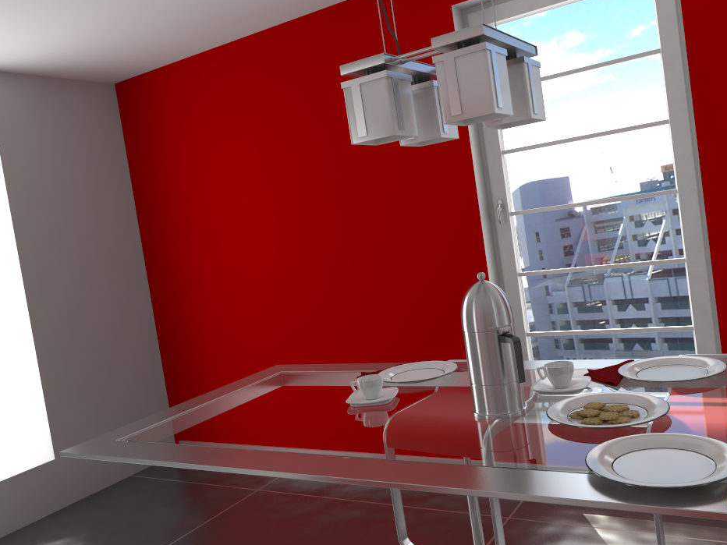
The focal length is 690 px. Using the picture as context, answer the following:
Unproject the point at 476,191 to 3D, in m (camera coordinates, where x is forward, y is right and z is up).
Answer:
(3.43, 0.56, 0.40)

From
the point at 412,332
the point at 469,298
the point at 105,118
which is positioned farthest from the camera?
the point at 105,118

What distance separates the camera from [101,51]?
3920 mm

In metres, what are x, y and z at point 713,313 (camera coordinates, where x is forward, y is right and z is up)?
(3.07, 1.55, -0.18)

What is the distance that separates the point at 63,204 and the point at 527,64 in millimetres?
3653

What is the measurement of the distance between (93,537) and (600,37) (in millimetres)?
3526

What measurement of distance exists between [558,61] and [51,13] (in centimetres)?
240

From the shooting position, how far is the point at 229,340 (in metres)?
4.46

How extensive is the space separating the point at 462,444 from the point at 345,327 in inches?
108

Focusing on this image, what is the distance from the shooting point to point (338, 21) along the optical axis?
3.71m

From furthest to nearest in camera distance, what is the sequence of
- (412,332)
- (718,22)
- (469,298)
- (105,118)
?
(105,118) > (412,332) > (718,22) > (469,298)

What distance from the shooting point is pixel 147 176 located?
15.3 ft

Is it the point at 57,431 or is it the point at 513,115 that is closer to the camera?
the point at 513,115

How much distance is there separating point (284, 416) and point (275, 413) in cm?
5

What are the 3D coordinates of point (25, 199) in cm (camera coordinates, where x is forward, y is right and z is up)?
(408, -200, 43)

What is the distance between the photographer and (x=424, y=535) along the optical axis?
3098 millimetres

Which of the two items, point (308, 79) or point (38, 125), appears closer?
point (308, 79)

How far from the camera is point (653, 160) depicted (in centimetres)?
311

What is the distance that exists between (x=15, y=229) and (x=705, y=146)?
3642 millimetres

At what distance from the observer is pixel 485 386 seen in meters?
1.37

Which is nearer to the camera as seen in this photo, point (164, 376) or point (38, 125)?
point (38, 125)

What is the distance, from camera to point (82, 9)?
3233 millimetres

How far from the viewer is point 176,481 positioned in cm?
430
